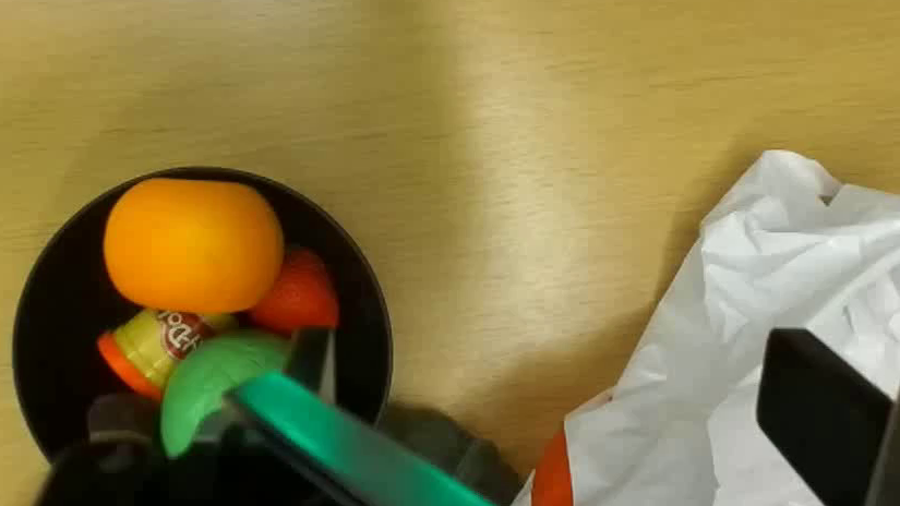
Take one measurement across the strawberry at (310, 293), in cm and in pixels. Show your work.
Physical size ~ 3.8 cm
Endpoints: (282, 332), (327, 271)
Size in the image = sqrt((327 - 282)**2 + (332 - 271)**2) = 76 px
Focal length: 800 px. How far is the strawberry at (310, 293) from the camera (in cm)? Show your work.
Depth = focal length * physical size / size in the image = 800 * 3.8 / 76 = 40.0 cm
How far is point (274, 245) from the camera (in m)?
0.356
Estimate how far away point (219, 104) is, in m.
0.420
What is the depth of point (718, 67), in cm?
42.3
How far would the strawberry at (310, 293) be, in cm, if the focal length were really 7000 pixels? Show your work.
Depth = focal length * physical size / size in the image = 7000 * 3.8 / 76 = 350.0 cm
